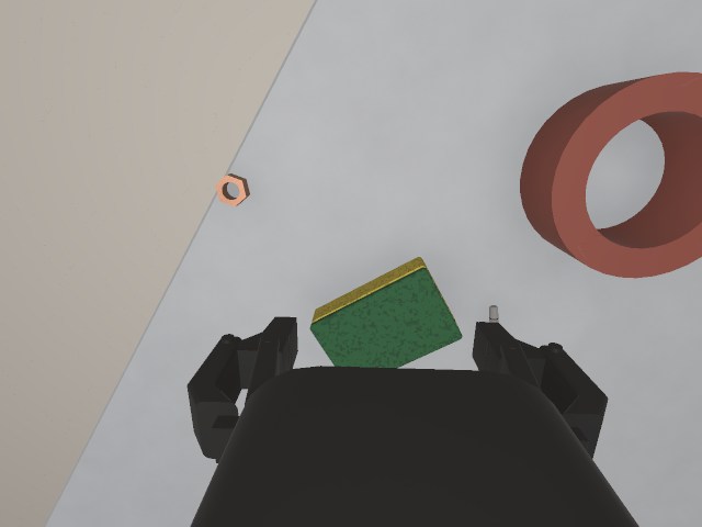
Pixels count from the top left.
Input: How far away along the pointing direction is the nut seen at [225, 193] from the gripper fingertips?
A) 5.8 centimetres
B) 2.8 centimetres
C) 12.2 centimetres
Output: C) 12.2 centimetres
Input: how much left or right till im lined up with the roll of tape seen at [572, 159]
A) right by 10.5 centimetres
B) left by 10.5 centimetres
Output: A) right by 10.5 centimetres
Input: left or right to line up w/ the nut seen at [225, 193]?
A) left
B) right
Output: A) left
Input: Shift the hand to face the surface at [136, 461]: how much over and up or down?
A) left by 22.1 centimetres, down by 21.0 centimetres
B) left by 22.1 centimetres, up by 21.0 centimetres
C) right by 22.1 centimetres, down by 21.0 centimetres
D) right by 22.1 centimetres, up by 21.0 centimetres
Output: A) left by 22.1 centimetres, down by 21.0 centimetres
Input: on the wrist cam picture how far up or down is the surface at [578, 37] from where the fingers aim
A) up by 13.8 centimetres
B) down by 13.8 centimetres
Output: A) up by 13.8 centimetres
